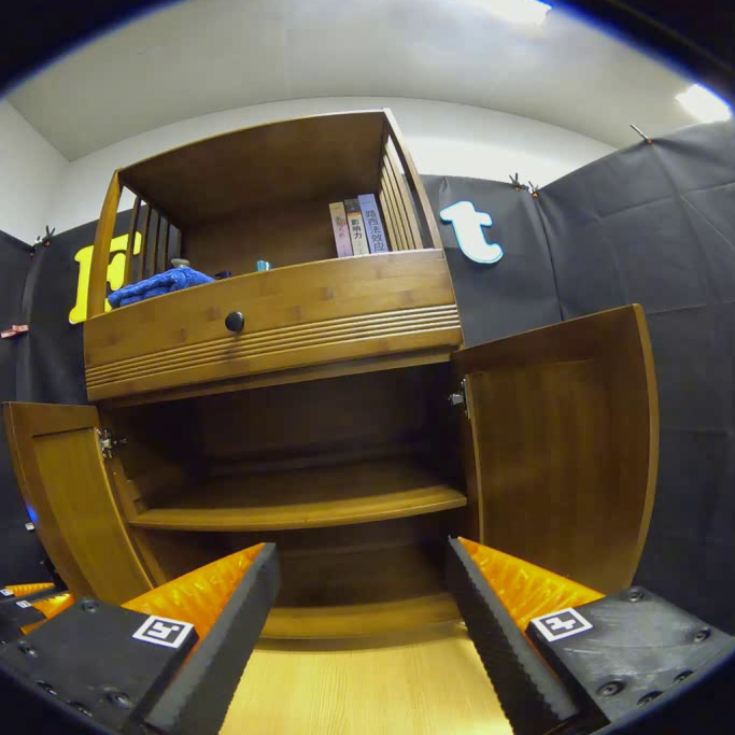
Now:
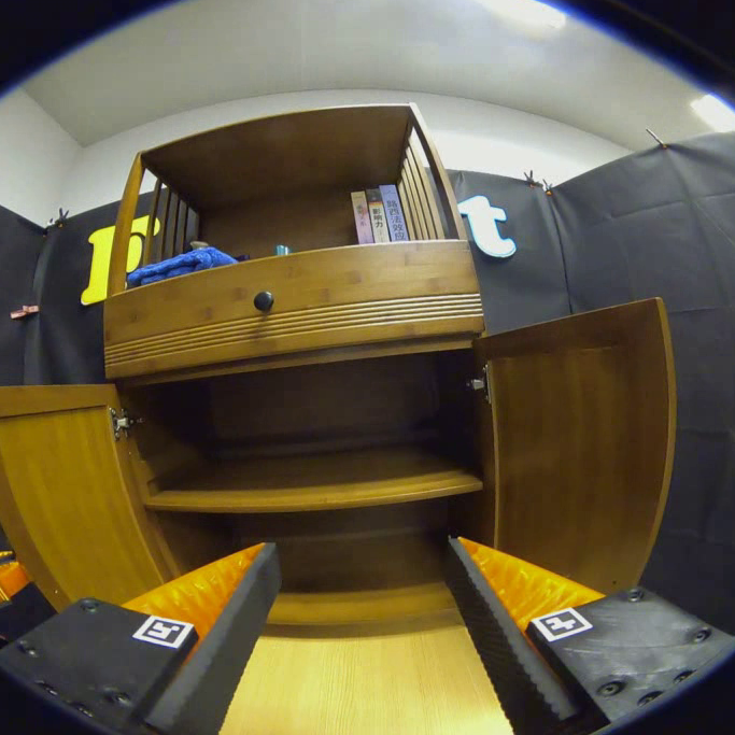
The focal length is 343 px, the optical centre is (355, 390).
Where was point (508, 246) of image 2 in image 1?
[494, 252]
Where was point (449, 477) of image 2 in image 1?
[432, 492]
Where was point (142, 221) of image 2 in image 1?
[122, 239]
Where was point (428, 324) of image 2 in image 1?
[402, 339]
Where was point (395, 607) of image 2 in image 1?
[386, 622]
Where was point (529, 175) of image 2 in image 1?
[515, 178]
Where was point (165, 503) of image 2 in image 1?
[150, 521]
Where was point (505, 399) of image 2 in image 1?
[483, 414]
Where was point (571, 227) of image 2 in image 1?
[559, 229]
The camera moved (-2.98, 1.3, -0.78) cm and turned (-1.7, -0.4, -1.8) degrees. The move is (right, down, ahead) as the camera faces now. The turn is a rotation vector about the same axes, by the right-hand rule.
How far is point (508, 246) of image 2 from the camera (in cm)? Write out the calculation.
Same point in image 1: (494, 252)
Lens distortion: too large to triangulate
Depth by eye ≈ 98.2 cm
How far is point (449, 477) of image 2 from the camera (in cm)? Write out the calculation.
Same point in image 1: (432, 492)
Lens distortion: too large to triangulate
Depth by eye ≈ 51.4 cm
